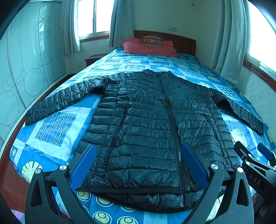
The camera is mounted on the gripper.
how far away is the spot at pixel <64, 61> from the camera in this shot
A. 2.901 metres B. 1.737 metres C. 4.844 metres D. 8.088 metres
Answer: B. 1.737 metres
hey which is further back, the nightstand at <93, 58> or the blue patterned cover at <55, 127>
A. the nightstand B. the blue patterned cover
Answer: A. the nightstand
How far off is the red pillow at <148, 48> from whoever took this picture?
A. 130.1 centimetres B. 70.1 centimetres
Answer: A. 130.1 centimetres
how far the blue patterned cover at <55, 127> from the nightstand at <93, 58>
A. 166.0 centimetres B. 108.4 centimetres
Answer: A. 166.0 centimetres
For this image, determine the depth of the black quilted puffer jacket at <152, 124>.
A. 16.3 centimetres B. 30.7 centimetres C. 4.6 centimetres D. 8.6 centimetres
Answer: B. 30.7 centimetres
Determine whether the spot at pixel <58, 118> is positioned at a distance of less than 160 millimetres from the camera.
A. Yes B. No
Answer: B. No
